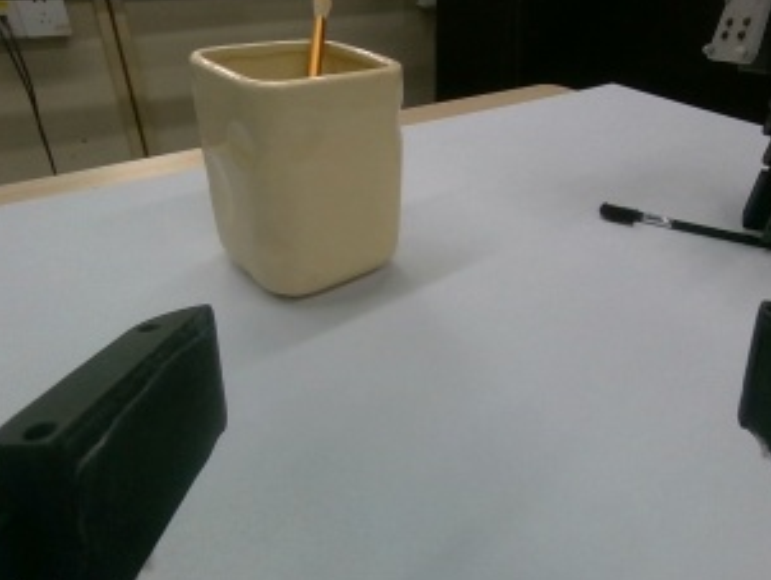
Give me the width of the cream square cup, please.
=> 9.4 cm
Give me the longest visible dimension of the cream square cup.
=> 13.8 cm
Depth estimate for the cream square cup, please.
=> 23.6 cm
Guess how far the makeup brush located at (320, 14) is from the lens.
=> 29.6 cm
